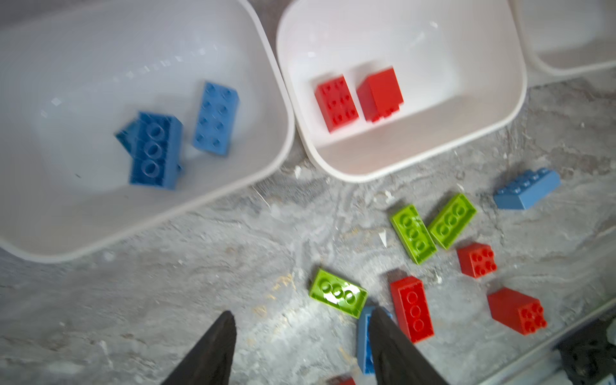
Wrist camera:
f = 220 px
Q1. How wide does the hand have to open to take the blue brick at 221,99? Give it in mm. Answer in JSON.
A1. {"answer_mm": 34}

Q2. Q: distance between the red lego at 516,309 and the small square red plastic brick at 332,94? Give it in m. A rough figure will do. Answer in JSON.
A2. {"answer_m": 0.32}

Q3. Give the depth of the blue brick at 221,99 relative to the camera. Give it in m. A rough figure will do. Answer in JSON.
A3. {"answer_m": 0.22}

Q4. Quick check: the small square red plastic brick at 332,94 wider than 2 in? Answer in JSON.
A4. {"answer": false}

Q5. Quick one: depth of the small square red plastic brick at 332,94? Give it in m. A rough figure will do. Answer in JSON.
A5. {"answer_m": 0.23}

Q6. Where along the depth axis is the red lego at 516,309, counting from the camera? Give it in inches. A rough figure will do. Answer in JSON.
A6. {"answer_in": 10}

